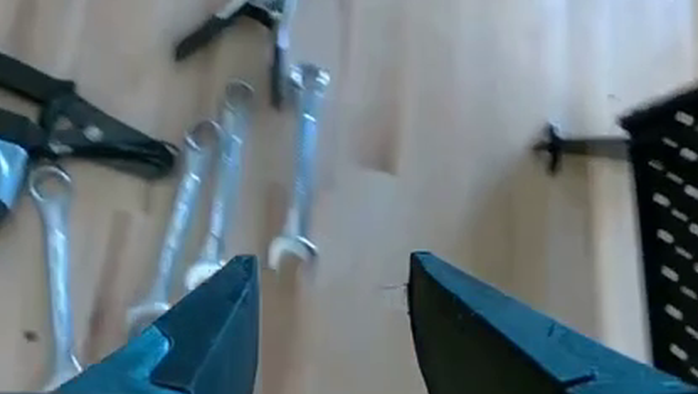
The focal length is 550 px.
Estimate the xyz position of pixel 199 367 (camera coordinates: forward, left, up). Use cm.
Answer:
(6.1, 1.7, -2.0)

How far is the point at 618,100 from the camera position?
456mm

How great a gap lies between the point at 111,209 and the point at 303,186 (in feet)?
0.387

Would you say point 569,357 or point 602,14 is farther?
point 602,14

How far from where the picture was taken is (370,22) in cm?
39.0

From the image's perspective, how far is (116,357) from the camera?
0.206 feet

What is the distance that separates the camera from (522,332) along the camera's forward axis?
0.244ft

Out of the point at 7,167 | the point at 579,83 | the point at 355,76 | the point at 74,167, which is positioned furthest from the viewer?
the point at 579,83

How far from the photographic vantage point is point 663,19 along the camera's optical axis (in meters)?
0.492

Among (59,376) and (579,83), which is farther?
(579,83)

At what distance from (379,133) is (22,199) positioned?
0.226m

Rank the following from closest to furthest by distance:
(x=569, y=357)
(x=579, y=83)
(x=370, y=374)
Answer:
(x=569, y=357), (x=370, y=374), (x=579, y=83)

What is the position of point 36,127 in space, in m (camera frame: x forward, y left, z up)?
(0.290, 0.177, 0.039)

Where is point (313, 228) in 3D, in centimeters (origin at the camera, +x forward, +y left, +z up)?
(34.7, 2.3, -2.0)

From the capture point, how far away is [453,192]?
1.273 feet

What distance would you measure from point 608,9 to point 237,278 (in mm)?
478

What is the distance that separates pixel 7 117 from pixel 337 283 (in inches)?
8.56

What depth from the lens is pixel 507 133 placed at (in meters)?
0.413

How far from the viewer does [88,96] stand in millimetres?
312

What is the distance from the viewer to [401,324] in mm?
356

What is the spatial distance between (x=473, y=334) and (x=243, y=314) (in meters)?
0.033

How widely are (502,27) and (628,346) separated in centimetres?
25.0

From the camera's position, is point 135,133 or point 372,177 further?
point 372,177
